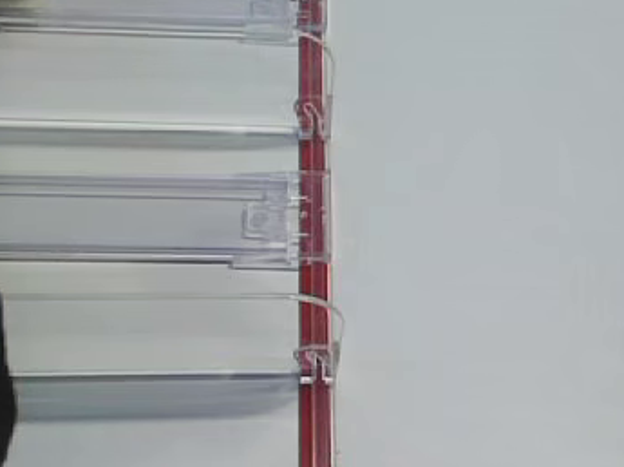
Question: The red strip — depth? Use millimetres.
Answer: approx. 324 millimeters

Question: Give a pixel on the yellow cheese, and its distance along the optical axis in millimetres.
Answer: yellow cheese not visible

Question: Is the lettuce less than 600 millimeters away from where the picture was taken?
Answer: not in frame

